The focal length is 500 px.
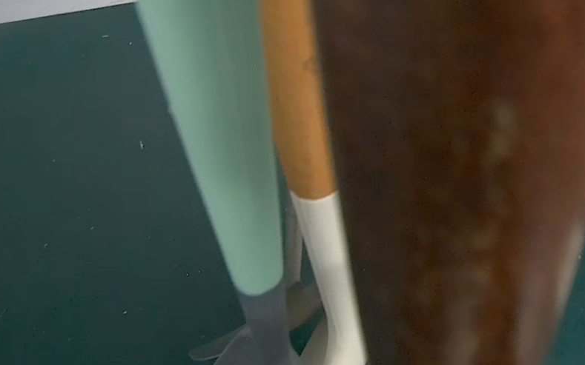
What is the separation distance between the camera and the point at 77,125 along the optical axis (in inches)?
20.41

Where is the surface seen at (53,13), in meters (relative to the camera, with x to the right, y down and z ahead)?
(-0.235, -0.168, 0.591)

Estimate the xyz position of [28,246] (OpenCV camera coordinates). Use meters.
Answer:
(-0.185, 0.039, 0.463)

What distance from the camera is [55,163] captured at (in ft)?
1.64

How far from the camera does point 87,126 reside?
0.52m

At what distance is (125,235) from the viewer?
458 mm

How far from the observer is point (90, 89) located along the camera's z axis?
53.7 centimetres

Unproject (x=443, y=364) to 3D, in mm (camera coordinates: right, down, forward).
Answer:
(17, 18, 55)

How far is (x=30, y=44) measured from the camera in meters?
0.57

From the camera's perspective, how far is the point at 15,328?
43.3 centimetres

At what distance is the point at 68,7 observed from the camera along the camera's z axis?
1.935 ft

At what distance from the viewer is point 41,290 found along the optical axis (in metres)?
0.44
